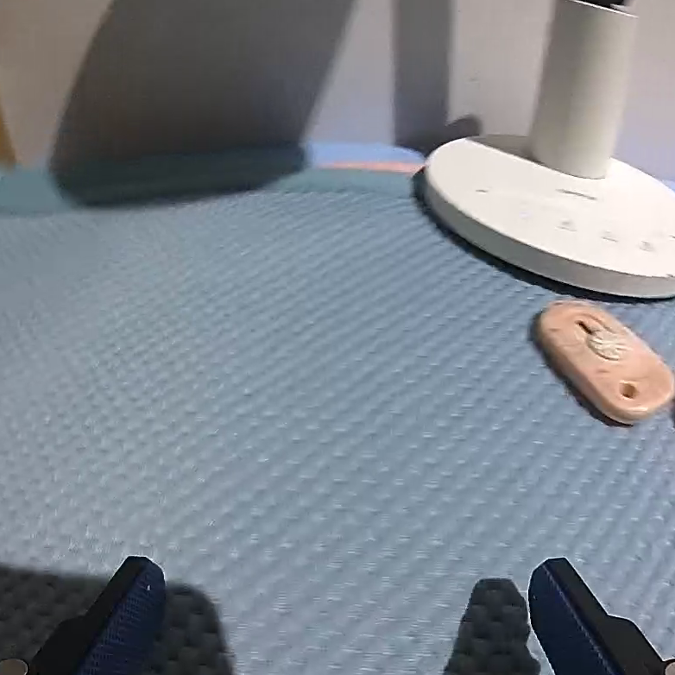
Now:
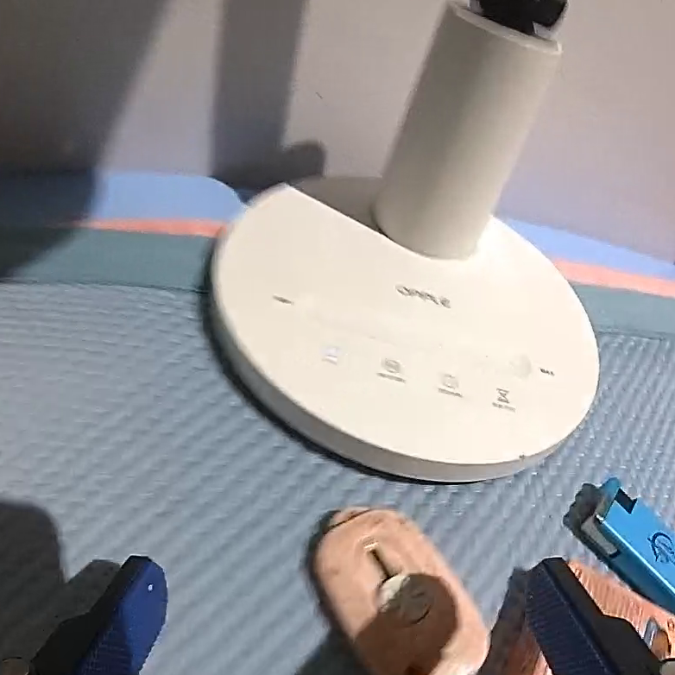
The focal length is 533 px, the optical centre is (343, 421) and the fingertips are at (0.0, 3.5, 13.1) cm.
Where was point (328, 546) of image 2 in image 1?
[547, 317]
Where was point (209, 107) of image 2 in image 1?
[390, 88]
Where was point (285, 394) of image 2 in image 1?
[499, 233]
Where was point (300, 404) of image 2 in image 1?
[511, 238]
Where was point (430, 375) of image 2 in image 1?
[593, 230]
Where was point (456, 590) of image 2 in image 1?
[647, 349]
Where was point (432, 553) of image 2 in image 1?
[624, 328]
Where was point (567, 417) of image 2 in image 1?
out of view
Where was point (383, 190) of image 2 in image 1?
[533, 134]
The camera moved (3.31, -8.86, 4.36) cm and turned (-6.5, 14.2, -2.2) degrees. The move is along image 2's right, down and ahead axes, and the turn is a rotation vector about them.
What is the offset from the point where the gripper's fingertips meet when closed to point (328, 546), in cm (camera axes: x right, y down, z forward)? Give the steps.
Match in image 1: (547, 317)
Lens distortion: large, but it has little effect on this depth
Without the rotation = (547, 317) rotated by (6.5, -14.2, 2.2) degrees = (414, 266)
Disparity in y = 266 − 546 = -280 px
Pixels from centre = 266 − 421 = -155 px
Depth = (focal length × move down − pixels from centre × move ahead) / disparity = (533 × (-8.86) − (-155) × 4.36) / (-280) = (-4722.38 − (-675.8)) / (-280) = -4046.58 / (-280) = 14.5 cm
Right of the camera = (x − centre x) × depth / focal length = (328 − 343) × 14.5 / 533 = -0.4 cm
Down from the camera = (y − centre y) × depth / focal length = (546 − 421) × 14.5 / 533 = 3.4 cm
From the fingertips = (right, down, depth) − fingertips = (-0.4, 3.4, 14.5) − (0.0, 3.5, 13.1) = (-0.4, -0.1, 1.4) cm
If I closed now, would that point be between the fingertips? maybe
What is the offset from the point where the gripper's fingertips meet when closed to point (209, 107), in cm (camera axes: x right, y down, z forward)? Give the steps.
Match in image 1: (390, 88)
Lens distortion: too large to triangulate
Depth by eye ≈ 21.4 cm
Right of the camera ≈ -6.4 cm
Down from the camera ≈ -14.8 cm
From the fingertips = (right, down, depth) − fingertips = (-6.4, -14.8, 21.4) − (0.0, 3.5, 13.1) = (-6.4, -18.3, 8.3) cm
If I closed now, would that point be between the fingertips? no
